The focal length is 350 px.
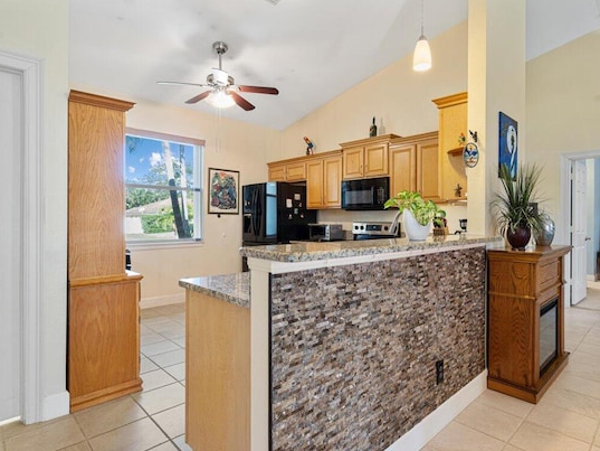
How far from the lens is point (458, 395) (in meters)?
2.15

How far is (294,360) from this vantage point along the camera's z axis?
4.09ft

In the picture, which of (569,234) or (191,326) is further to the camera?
(569,234)

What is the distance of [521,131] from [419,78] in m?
1.69

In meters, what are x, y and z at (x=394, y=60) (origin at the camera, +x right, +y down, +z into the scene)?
(1.31, -2.26, 4.68)

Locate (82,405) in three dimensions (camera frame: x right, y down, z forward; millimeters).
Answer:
(-1387, 1149, 2283)

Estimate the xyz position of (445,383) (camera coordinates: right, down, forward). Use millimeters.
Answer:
(880, 951, 2051)

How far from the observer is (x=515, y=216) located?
2504mm

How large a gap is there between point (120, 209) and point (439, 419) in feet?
8.08

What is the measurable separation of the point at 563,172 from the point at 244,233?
477 centimetres

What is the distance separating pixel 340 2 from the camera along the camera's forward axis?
3493 millimetres

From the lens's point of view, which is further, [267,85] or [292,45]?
[267,85]

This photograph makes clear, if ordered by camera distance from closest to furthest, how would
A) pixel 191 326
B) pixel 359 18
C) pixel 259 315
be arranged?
pixel 259 315
pixel 191 326
pixel 359 18

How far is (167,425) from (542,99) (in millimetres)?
5803

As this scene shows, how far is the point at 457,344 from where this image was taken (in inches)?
85.2

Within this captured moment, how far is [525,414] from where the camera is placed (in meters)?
2.12

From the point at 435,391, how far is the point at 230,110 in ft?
15.6

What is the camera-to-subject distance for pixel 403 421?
174 cm

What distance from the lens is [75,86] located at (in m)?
4.18

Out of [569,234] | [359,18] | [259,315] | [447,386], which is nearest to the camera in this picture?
[259,315]

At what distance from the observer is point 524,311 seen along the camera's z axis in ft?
7.52

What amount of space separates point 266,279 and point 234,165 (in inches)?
187
